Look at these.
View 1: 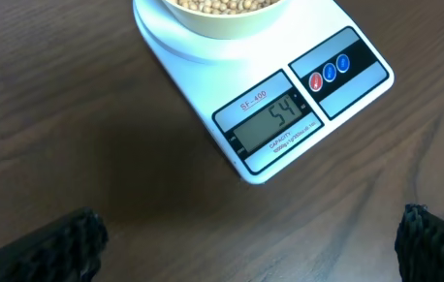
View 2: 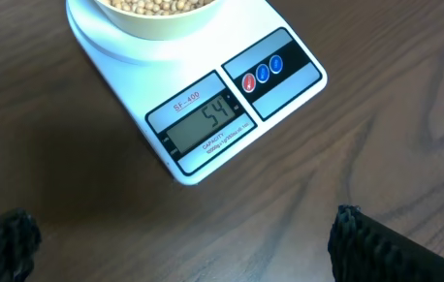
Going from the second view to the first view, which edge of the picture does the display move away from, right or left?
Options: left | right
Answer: left
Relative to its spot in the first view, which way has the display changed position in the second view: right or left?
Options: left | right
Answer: left
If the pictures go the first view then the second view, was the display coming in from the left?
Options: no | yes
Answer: no
